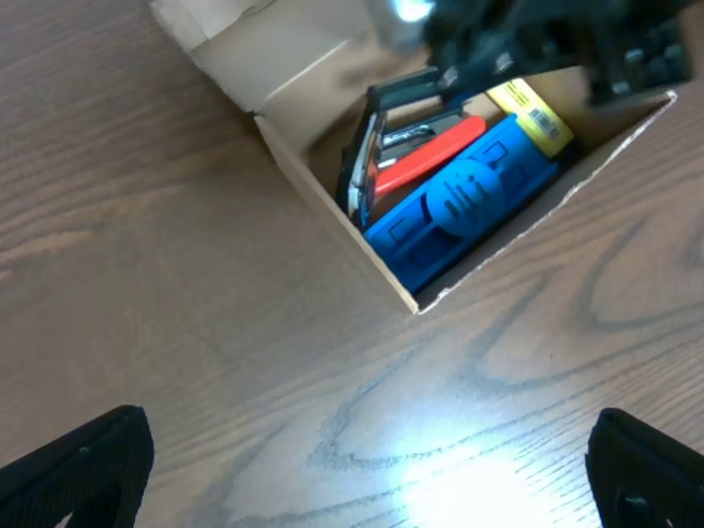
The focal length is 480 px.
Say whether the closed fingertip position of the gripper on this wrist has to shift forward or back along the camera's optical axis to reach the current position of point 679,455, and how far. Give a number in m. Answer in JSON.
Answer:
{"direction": "back", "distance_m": 0.024}

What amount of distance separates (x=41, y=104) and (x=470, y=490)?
1.365 feet

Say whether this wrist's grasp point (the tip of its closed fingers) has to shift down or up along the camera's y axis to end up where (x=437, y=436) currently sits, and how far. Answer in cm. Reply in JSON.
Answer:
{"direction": "down", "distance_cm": 8.7}

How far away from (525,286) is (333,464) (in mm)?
187

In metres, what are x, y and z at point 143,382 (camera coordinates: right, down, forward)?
(-0.146, 0.082, 0.335)

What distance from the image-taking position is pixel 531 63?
18.2 centimetres

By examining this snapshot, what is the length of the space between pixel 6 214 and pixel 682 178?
1.645ft

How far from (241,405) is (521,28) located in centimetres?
28.2

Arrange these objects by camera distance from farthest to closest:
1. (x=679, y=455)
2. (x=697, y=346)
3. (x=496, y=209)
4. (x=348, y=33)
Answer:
(x=697, y=346)
(x=496, y=209)
(x=348, y=33)
(x=679, y=455)

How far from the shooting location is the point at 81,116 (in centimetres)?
35.3

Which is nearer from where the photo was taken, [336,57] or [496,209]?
[336,57]

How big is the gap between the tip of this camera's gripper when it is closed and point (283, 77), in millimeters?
210

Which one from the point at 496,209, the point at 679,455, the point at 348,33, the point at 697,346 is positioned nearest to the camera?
the point at 679,455

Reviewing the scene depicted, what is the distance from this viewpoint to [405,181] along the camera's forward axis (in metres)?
0.331

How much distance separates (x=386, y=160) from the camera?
0.335 metres

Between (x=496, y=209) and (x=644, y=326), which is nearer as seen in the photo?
(x=496, y=209)

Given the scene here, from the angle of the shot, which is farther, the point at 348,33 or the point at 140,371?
the point at 140,371

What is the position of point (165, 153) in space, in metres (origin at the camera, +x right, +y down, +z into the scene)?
(-0.136, -0.081, 0.351)

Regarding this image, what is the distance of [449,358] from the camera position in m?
0.339

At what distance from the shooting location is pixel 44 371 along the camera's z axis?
0.334 m

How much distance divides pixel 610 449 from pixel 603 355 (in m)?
0.291

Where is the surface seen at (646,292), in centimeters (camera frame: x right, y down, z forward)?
(21.9, 2.1, 34.6)

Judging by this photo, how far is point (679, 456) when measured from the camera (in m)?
0.070

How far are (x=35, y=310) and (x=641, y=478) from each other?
14.81 inches

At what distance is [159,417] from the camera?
33.2cm

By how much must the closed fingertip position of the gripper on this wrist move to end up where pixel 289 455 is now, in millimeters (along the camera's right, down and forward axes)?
(-45, 99, 236)

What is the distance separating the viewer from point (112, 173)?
349mm
